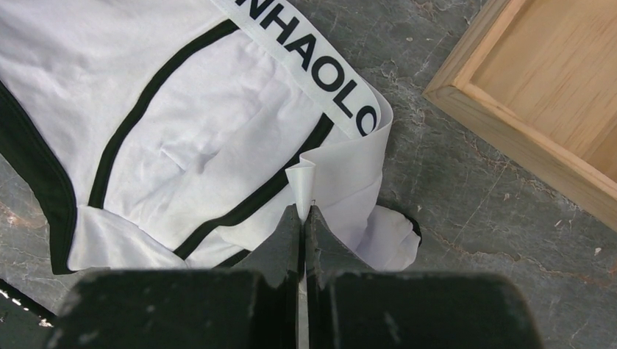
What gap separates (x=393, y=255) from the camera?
19.8cm

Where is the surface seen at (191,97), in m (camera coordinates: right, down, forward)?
(-0.076, -0.050, 0.207)

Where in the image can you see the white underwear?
[321,171]

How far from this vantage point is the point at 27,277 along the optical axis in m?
0.225

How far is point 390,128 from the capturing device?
0.676 feet

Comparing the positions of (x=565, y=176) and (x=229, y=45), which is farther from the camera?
(x=229, y=45)

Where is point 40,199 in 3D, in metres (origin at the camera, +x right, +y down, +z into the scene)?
(-0.185, 0.017, 0.217)

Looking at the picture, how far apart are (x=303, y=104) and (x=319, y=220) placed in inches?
3.90

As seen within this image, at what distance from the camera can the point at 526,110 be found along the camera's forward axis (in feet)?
0.653

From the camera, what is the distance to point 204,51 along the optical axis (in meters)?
0.203

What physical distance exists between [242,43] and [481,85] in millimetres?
153

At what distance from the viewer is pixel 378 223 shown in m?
0.200

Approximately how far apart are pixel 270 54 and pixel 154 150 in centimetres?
9.9

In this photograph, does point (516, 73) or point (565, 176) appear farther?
point (516, 73)

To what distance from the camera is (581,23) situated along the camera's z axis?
192mm

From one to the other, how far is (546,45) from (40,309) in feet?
1.263

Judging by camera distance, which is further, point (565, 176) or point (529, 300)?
point (529, 300)

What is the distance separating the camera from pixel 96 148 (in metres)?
0.211
